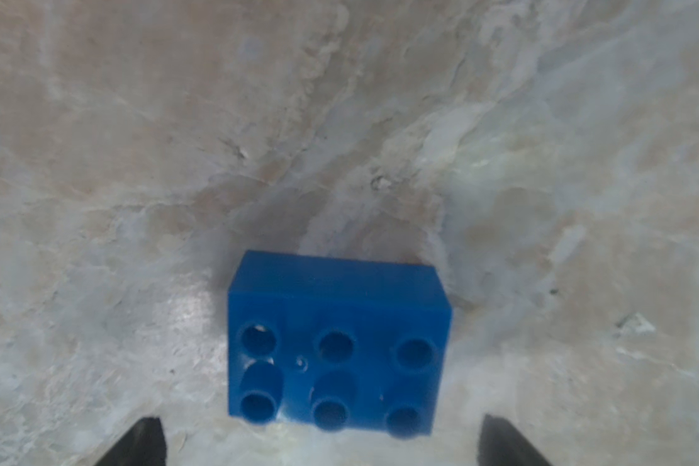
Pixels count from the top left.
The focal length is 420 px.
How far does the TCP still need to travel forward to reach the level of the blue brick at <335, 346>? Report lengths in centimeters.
0.7 cm or so.
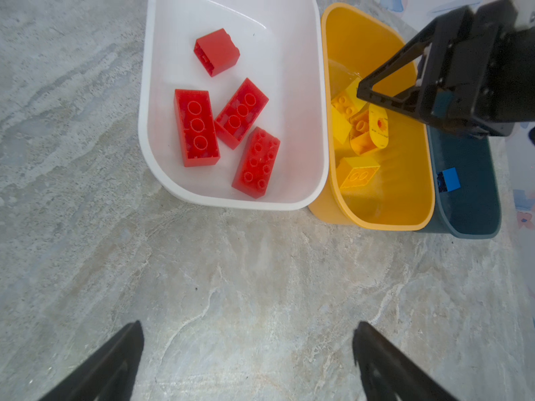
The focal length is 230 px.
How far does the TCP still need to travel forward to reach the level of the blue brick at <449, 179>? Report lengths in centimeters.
26.8 cm or so.
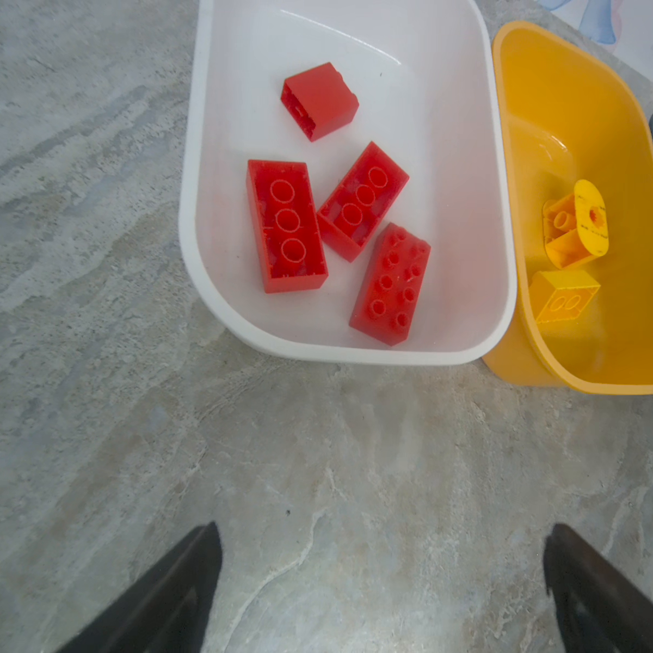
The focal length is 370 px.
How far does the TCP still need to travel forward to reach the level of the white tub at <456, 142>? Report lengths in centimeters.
21.7 cm or so.
